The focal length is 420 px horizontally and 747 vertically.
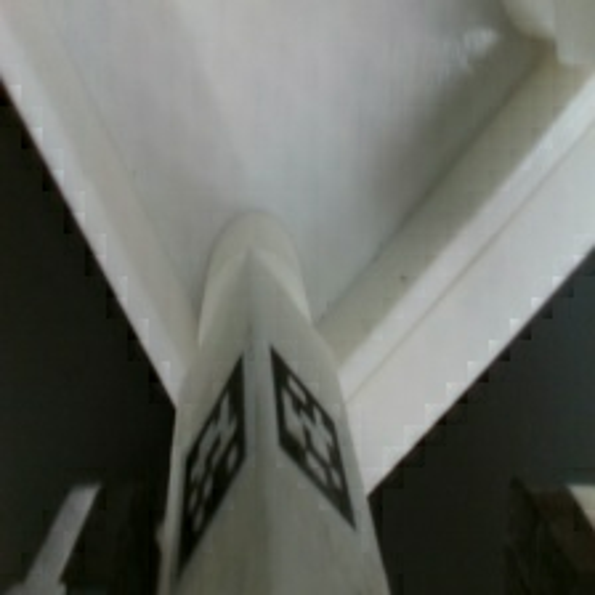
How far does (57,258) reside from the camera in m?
0.14

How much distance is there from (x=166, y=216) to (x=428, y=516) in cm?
12.7

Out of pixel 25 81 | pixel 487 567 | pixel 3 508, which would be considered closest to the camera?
pixel 25 81

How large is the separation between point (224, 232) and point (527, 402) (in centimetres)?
12.9

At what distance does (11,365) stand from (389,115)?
138 mm

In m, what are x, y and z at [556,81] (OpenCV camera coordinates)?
(0.080, -0.037, 0.132)

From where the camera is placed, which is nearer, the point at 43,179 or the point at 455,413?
the point at 43,179

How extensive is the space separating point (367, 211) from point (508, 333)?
0.05 metres

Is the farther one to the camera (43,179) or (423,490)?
(423,490)

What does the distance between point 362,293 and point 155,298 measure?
6.8 centimetres

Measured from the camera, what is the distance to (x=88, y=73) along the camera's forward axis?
0.423 ft

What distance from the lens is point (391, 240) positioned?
15.1 cm

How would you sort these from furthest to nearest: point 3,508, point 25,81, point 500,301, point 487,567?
point 487,567, point 3,508, point 500,301, point 25,81

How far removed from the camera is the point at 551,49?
5.59 inches

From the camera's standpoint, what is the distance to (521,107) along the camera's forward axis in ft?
0.45

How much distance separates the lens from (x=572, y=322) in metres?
0.17

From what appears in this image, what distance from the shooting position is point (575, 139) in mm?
125

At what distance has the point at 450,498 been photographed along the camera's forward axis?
0.586 feet

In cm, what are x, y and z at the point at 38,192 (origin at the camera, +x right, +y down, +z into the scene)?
(-8.4, -1.8, 13.4)

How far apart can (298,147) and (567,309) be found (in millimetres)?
114

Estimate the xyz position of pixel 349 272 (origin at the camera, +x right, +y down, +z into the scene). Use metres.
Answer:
(0.017, -0.004, 0.152)

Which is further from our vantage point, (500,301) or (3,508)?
(3,508)

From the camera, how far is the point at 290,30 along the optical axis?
0.13 meters
